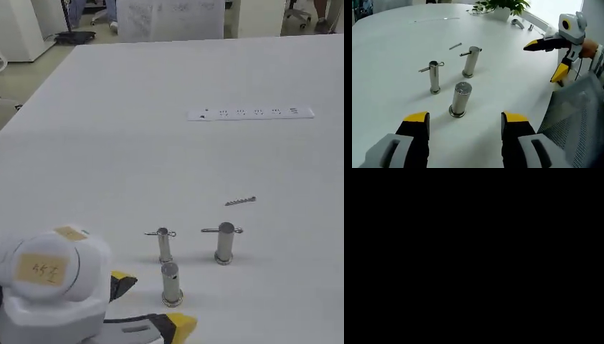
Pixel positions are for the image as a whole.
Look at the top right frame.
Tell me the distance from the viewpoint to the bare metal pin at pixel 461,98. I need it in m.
0.116 meters
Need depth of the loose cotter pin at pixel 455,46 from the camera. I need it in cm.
30.1 centimeters
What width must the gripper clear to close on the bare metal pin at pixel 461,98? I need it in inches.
0.7 inches
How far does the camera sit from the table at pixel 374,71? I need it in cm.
17.5 centimeters
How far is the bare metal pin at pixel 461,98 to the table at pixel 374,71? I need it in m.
0.215 meters
